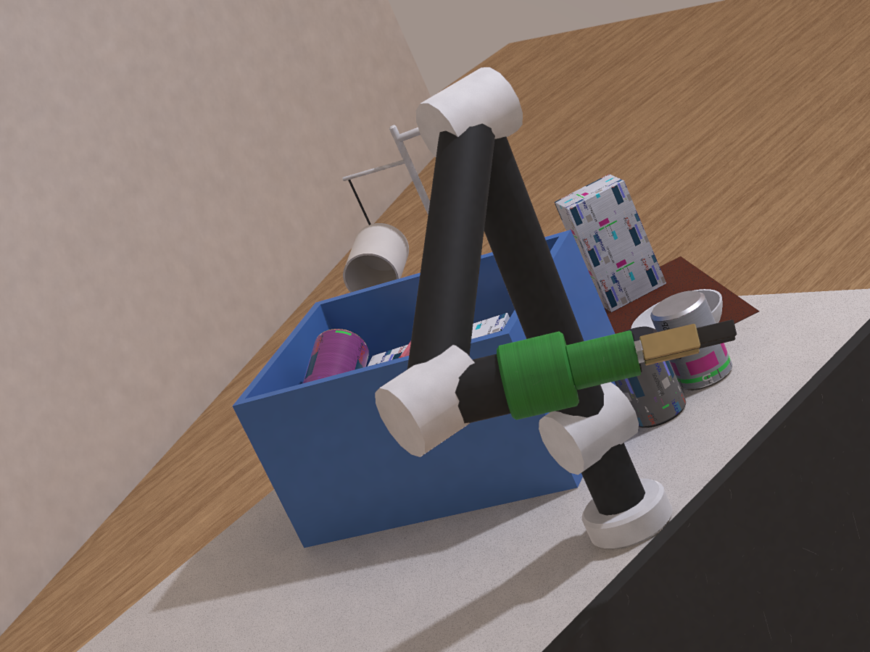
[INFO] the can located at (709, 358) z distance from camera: 2.47 m.
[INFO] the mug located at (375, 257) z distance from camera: 2.92 m.
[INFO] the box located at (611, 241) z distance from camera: 2.83 m.
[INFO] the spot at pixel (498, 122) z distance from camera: 2.01 m.
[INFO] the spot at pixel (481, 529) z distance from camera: 2.39 m.
